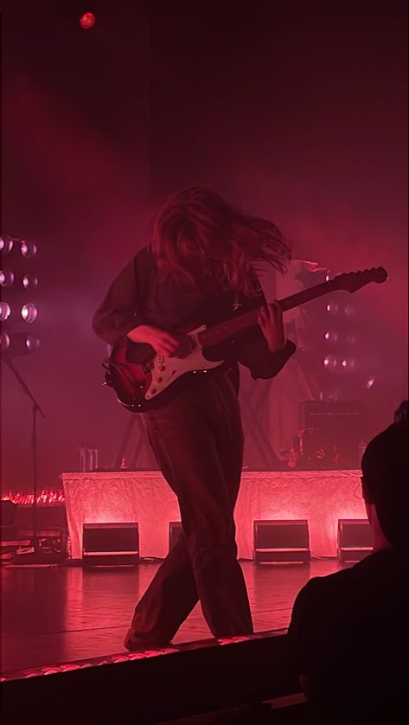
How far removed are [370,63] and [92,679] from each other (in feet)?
10.2

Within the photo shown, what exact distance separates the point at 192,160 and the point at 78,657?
195 centimetres

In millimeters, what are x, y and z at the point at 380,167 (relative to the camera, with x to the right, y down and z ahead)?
(820, -911, 4531)

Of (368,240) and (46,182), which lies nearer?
(46,182)

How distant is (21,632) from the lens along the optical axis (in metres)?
3.20

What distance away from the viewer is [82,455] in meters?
3.43

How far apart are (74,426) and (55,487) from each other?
239mm

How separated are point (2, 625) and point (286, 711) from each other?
105cm

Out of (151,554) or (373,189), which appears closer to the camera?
(151,554)

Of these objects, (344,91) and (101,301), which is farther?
(344,91)

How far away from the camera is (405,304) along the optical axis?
4.42 meters

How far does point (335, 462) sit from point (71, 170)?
5.48ft

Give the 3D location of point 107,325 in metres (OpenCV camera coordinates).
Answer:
(-0.35, -0.13, 3.54)

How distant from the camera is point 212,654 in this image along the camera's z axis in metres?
3.53

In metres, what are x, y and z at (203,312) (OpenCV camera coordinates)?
(0.00, -0.19, 3.61)

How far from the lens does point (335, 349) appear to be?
4.28 m

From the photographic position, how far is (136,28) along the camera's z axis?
379 cm

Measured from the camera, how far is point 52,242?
132 inches

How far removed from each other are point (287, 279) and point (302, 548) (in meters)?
1.14

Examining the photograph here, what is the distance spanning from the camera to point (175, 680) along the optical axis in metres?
3.40

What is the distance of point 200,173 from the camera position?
3.88m
